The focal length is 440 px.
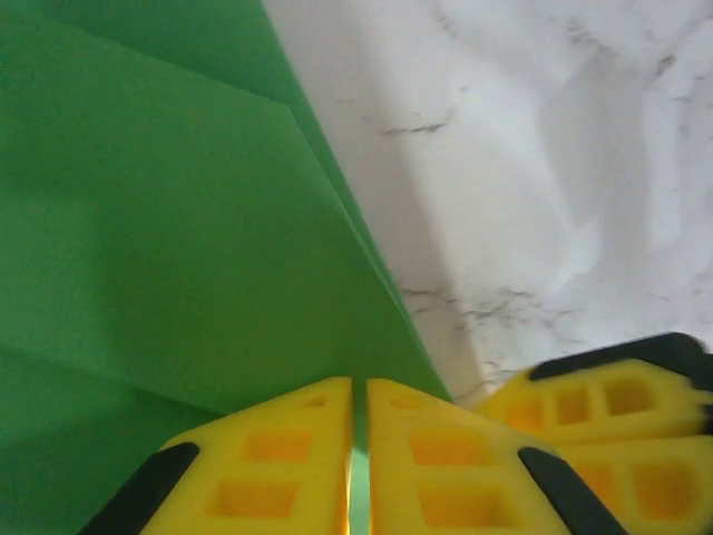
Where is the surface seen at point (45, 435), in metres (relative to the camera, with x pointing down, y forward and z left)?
(0.024, 0.061, 0.044)

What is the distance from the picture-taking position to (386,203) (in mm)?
92

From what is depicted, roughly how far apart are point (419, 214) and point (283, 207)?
0.04 meters

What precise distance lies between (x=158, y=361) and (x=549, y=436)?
0.08 metres

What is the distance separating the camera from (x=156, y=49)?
6.1cm

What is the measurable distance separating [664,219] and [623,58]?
73 mm

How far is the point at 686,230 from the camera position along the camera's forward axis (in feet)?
0.63

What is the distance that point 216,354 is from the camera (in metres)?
0.07

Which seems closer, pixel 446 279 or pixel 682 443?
pixel 682 443

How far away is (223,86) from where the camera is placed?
6.6 centimetres

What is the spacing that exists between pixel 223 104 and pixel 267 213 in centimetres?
1.8

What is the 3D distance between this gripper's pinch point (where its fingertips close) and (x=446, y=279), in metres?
0.04

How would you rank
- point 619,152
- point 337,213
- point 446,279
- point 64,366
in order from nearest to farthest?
1. point 64,366
2. point 337,213
3. point 446,279
4. point 619,152

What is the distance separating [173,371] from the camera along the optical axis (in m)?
0.07

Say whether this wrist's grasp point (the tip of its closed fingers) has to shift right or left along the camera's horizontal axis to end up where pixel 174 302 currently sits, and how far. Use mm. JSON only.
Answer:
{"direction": "left", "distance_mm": 29}

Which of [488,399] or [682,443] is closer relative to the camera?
[682,443]

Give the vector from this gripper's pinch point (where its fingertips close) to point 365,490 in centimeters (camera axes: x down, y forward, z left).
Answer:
(2.3, 0.6, -0.2)

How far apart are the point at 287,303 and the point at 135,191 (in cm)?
3.1

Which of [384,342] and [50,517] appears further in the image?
[384,342]

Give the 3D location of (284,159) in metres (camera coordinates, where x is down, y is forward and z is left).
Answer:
(-0.018, 0.074, 0.012)

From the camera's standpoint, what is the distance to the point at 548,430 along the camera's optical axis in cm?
9.9

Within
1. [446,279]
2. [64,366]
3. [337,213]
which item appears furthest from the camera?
[446,279]

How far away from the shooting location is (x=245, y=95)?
6.8cm

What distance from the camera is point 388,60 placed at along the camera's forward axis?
0.09 meters

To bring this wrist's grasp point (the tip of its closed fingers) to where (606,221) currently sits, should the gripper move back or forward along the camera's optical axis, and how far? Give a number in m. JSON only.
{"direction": "forward", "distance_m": 0.053}

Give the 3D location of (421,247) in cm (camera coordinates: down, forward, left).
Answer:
(-0.4, 10.0, -1.5)
